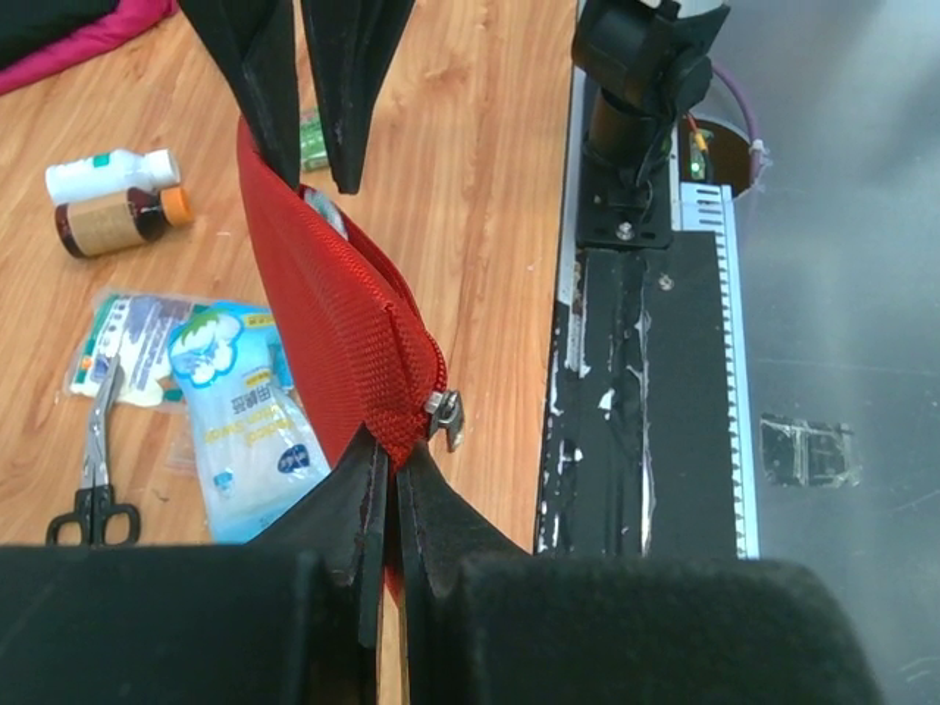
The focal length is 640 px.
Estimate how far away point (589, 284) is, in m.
0.473
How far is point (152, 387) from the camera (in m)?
0.458
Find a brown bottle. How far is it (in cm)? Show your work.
Pixel: (107, 223)
Edges: (59, 235), (187, 205)
Apparent size = √((187 - 59)² + (235 - 205)²) = 131 px
Physical size ≈ 10.0 cm
Distance = focal length × physical size / apparent size = 640 × 10.0 / 131 = 48.9 cm
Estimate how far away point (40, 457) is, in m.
0.445
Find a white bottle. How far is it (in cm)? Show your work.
Pixel: (81, 179)
Edges: (46, 182), (177, 165)
Apparent size = √((177 - 46)² + (182 - 165)²) = 132 px
Physical size ≈ 10.5 cm
Distance = focal length × physical size / apparent size = 640 × 10.5 / 132 = 50.9 cm
